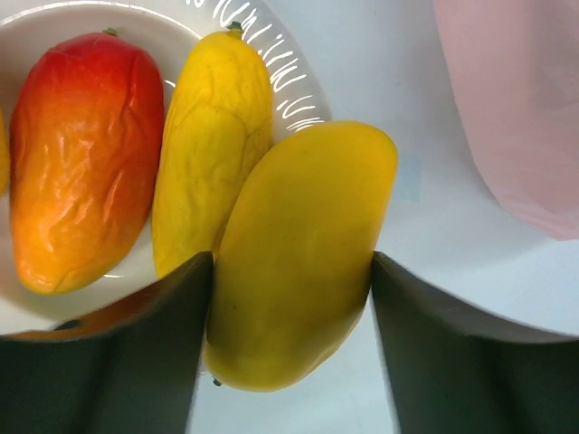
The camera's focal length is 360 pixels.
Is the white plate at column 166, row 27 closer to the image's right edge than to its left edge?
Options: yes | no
no
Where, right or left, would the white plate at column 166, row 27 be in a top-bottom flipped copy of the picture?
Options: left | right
left
